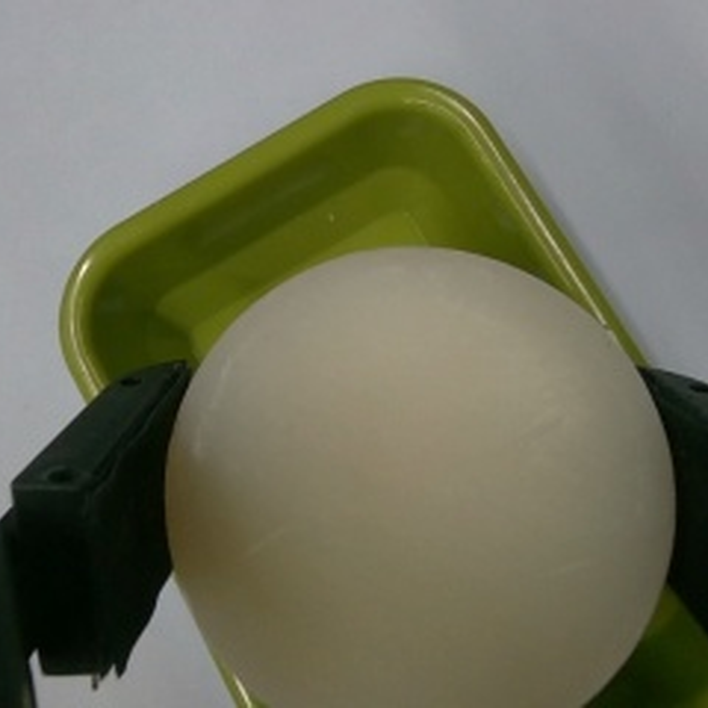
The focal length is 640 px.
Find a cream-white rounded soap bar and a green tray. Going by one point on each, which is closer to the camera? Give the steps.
Cream-white rounded soap bar: pixel (423, 467), depth ≈ 7.3 cm
Green tray: pixel (387, 169), depth ≈ 13.5 cm
Comparison: 7.3 < 13.5
Answer: cream-white rounded soap bar
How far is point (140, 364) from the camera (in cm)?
13.2
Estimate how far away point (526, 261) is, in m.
0.118
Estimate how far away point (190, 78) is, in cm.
16.2
